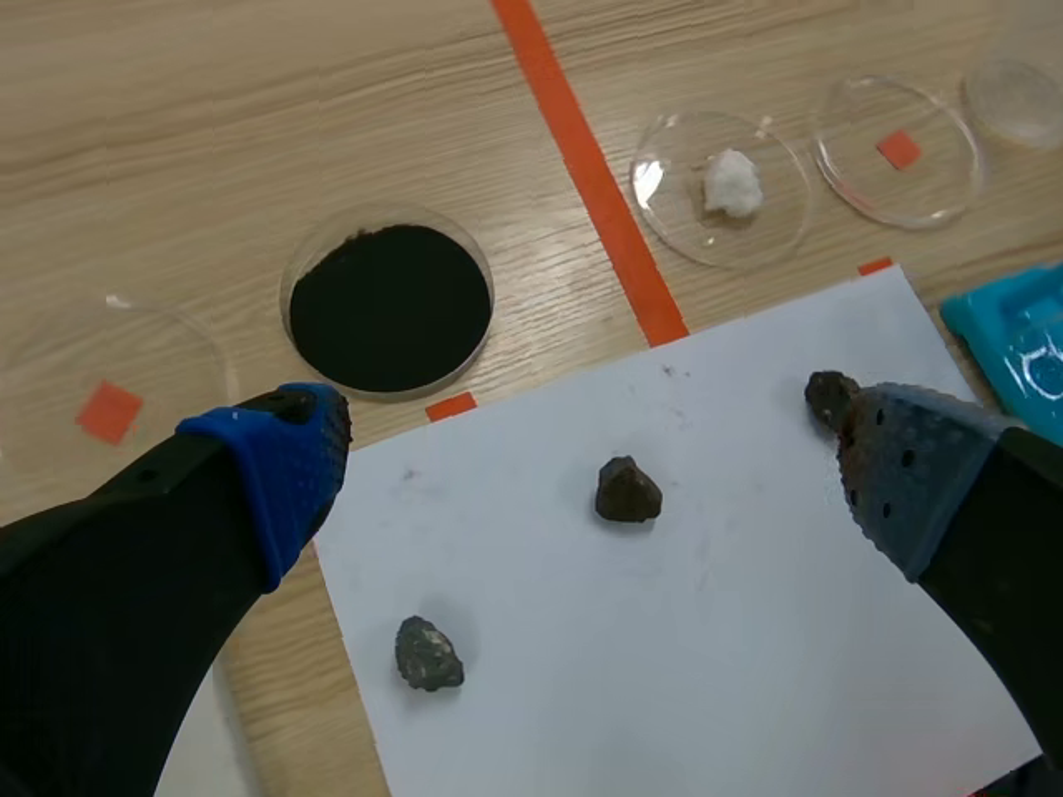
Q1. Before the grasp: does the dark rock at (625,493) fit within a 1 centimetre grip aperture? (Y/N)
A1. N

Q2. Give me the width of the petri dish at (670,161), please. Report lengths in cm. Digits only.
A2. 9.2

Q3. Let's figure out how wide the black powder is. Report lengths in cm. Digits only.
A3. 8.3

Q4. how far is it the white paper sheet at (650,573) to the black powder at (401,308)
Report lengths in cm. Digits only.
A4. 15.1

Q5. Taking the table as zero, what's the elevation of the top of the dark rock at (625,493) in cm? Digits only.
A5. 2.0

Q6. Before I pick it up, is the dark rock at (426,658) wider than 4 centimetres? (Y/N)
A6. N

